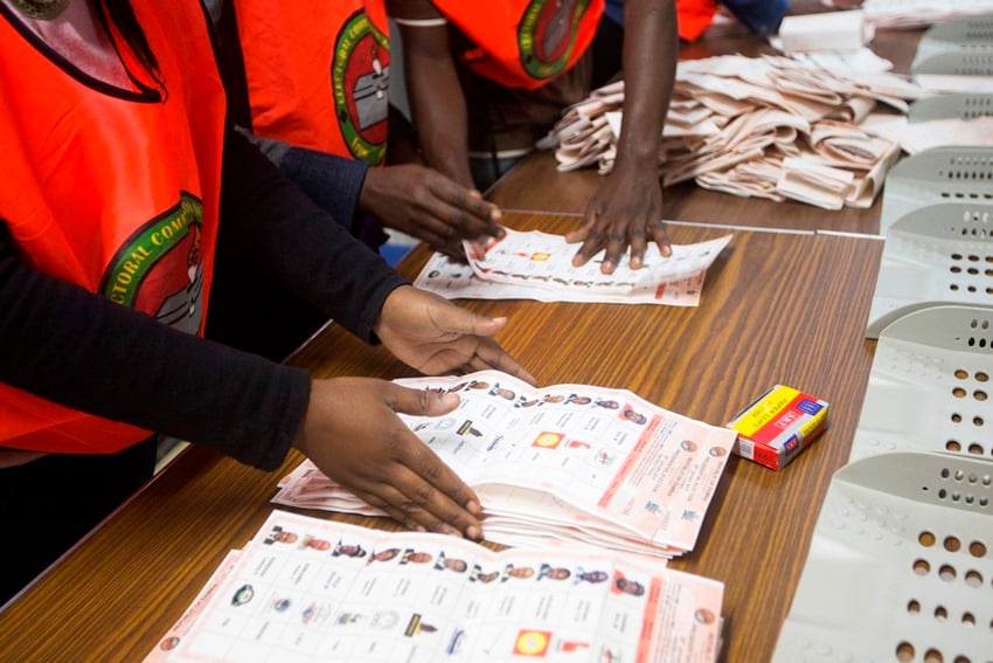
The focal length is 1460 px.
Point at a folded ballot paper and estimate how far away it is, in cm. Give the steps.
Position in the image: (560, 465)
Endpoints: (286, 476), (721, 472)
Size in the image = sqrt((721 - 286)**2 + (476 - 472)**2) = 435 px
True size ~ 30.0 cm
Depth = focal length * true size / size in the image = 1460 * 30.0 / 435 = 100.7 cm
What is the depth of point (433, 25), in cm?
148.1
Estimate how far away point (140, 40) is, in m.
1.04
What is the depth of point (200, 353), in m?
0.95
